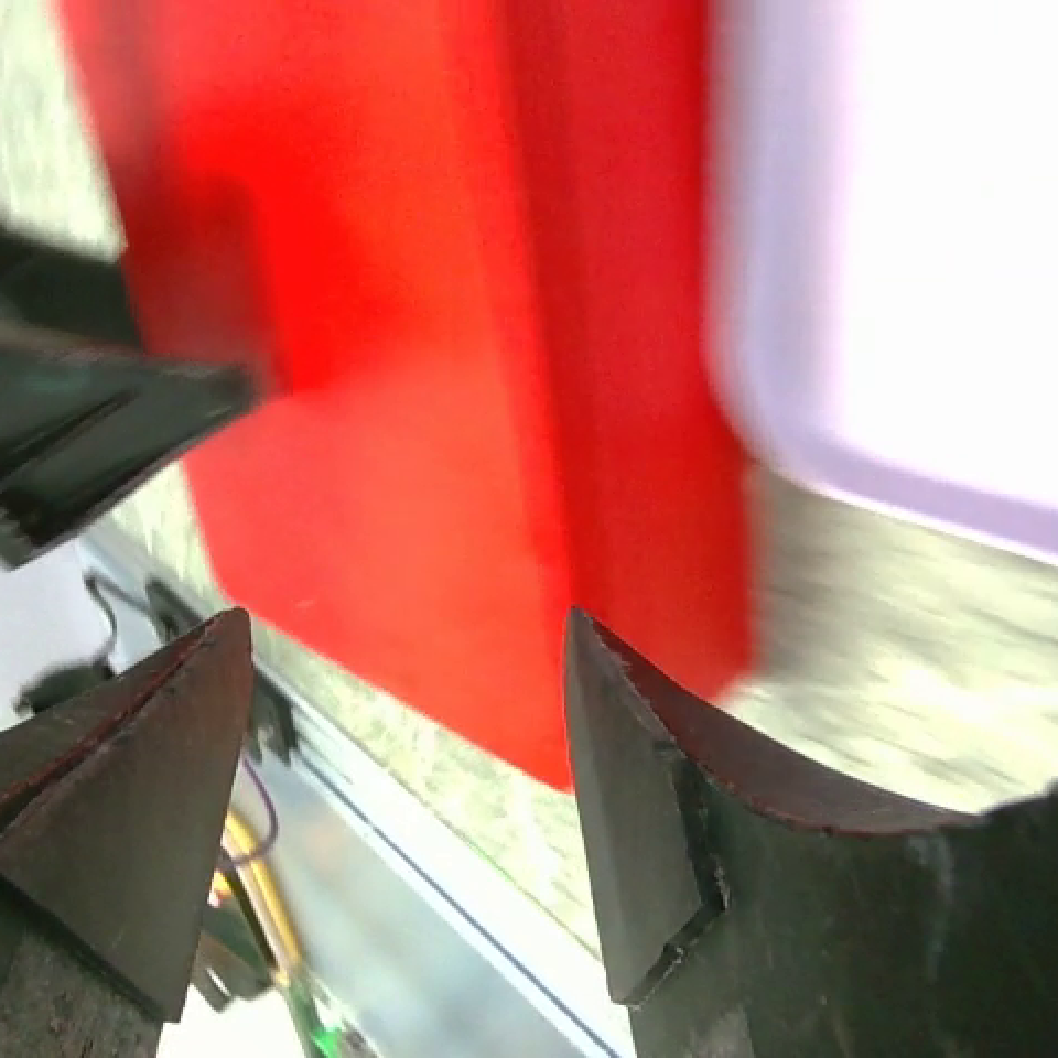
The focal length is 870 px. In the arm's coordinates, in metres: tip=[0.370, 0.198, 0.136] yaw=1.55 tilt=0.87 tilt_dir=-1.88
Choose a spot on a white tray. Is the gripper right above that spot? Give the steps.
White tray: pixel (918, 221)
Spot straight below the gripper: (779, 403)
Offset right in the image ≈ 0.018 m
Offset up in the image ≈ 0.048 m
Image right, in the arm's axes = (cos(yaw), sin(yaw)) = (cos(1.55), sin(1.55)) = (0.021, 1.000)
Image up, in the arm's axes = (-sin(yaw), cos(yaw)) = (-1.000, 0.021)
Move = offset right × image right + offset up × image up = 0.018 × (0.021, 1.000) + 0.048 × (-1.000, 0.021) = (-0.048, 0.019) m
New position = tip + move = (0.370, 0.198) + (-0.048, 0.019) = (0.322, 0.217) m
Distance to move = √((-0.048)² + 0.019²) = 0.052 m
Lined up (within 0.02 m)? 0.052 ≥ 0.02, so no
